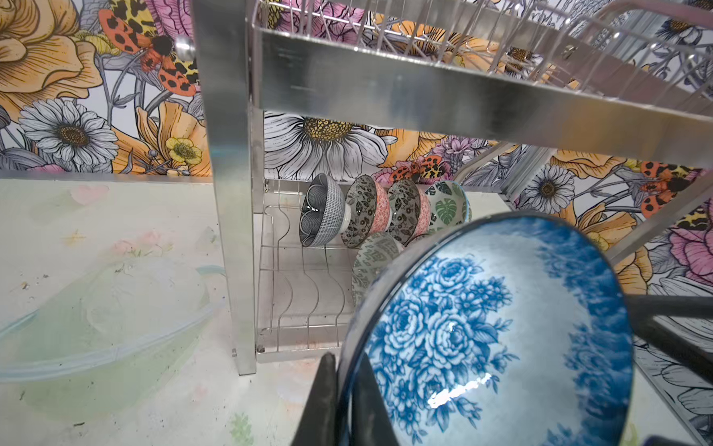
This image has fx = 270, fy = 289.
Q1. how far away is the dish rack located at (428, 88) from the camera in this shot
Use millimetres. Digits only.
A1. 127

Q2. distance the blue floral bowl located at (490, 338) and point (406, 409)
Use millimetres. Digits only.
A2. 52

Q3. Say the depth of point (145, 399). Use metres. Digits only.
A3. 0.299

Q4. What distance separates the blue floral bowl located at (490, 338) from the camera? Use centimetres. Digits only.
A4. 13.8

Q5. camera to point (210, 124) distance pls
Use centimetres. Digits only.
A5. 12.0

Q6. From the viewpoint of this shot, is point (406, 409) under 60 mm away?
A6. No

